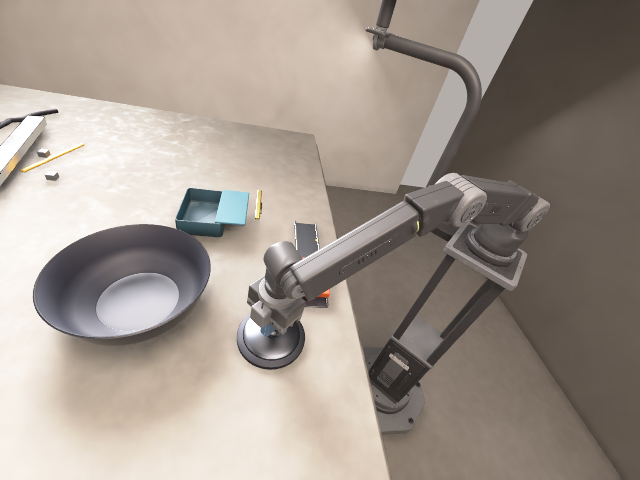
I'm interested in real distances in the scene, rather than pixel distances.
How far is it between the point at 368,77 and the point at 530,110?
1.092m

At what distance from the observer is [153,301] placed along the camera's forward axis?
2.102 feet

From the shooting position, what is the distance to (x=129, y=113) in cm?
128.9

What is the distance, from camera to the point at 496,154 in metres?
2.197

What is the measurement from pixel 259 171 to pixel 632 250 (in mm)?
1691

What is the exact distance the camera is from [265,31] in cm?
192.4

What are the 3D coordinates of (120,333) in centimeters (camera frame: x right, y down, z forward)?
(-37.9, 17.8, 57.0)

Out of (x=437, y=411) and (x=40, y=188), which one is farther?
(x=437, y=411)

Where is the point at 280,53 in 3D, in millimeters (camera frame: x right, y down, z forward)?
(-265, -1251, 2013)

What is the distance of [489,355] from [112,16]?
9.721 ft

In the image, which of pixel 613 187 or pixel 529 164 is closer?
pixel 613 187

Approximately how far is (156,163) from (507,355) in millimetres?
1996

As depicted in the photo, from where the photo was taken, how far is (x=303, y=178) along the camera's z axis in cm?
117.6

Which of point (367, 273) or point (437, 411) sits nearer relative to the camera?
point (437, 411)

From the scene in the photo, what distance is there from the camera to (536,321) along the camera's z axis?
1.784 metres

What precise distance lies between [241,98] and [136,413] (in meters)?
2.148

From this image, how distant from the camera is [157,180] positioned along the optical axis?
974 mm

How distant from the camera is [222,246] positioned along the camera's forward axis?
813 mm

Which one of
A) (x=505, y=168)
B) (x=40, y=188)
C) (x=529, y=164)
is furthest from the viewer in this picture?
(x=505, y=168)

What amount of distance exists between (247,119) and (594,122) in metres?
2.126

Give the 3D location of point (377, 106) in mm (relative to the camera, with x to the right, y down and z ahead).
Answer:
(443, -1029, 2312)

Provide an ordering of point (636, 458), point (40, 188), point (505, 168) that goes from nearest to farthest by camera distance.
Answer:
point (40, 188), point (636, 458), point (505, 168)

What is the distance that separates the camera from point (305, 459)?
49.2 cm
